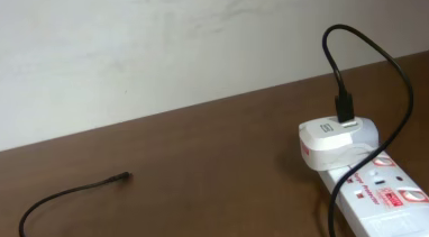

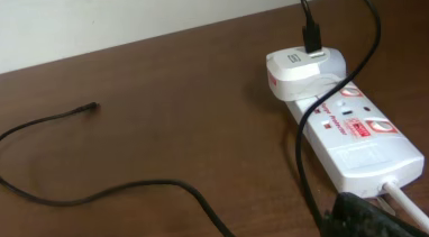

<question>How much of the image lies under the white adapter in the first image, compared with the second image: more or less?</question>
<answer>Less.</answer>
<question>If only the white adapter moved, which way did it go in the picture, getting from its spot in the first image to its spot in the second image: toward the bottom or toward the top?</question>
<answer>Toward the top.</answer>
